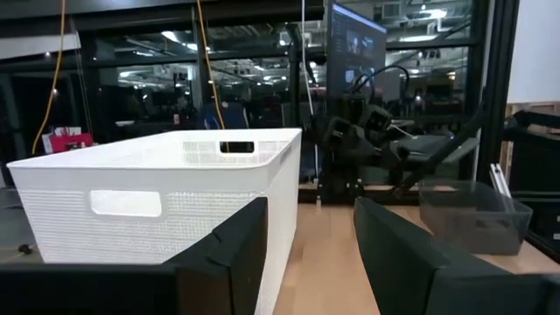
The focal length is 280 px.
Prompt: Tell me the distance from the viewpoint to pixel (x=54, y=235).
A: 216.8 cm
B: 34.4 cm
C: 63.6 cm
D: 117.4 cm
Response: B

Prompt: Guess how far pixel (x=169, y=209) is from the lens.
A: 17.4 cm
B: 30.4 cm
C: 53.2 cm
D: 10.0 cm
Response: B

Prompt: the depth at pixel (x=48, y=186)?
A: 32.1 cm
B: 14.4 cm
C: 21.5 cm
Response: A

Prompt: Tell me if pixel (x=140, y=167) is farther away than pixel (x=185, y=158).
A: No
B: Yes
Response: A

